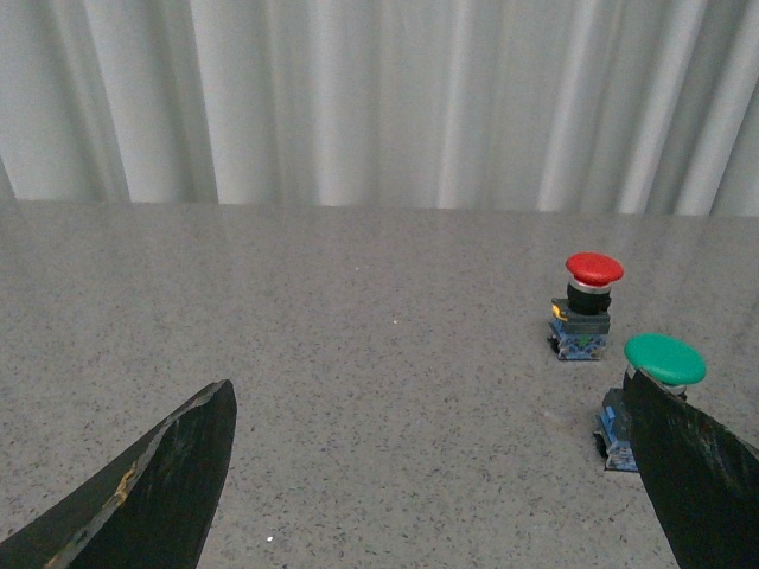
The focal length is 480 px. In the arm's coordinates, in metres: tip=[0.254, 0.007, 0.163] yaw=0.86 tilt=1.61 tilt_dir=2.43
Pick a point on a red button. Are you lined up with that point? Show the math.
Red button: at (590, 304)
Spot straight below the gripper: below the image
Offset right in the image ≈ 0.143 m
Offset up in the image ≈ 0.214 m
Image right, in the arm's axes = (cos(yaw), sin(yaw)) = (cos(0.86), sin(0.86)) = (0.652, 0.758)
Image up, in the arm's axes = (-sin(yaw), cos(yaw)) = (-0.758, 0.652)
Move = offset right × image right + offset up × image up = 0.143 × (0.652, 0.758) + 0.214 × (-0.758, 0.652) = (-0.069, 0.248) m
Target = tip + move = (0.254, 0.007) + (-0.069, 0.248) = (0.185, 0.255) m
Length of the move = √((-0.069)² + 0.248²) = 0.257 m
Lined up (within 0.02 m)? 0.257 ≥ 0.02, so no
